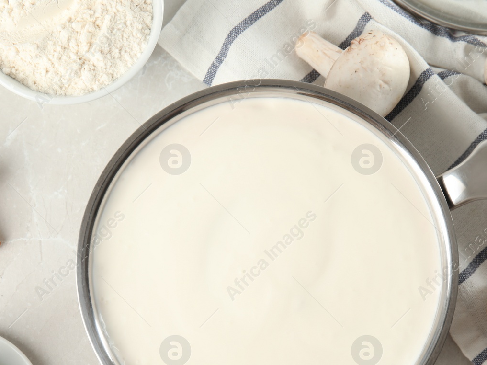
the camera and the spot at (134, 149) more than 20 centimetres apart?
Answer:
Yes
the camera and the whole mushroom near (361, 68) more than 10 centimetres apart?
Answer:
Yes
the camera and the spot at (397, 285) more than 70 centimetres apart?
Answer:
No
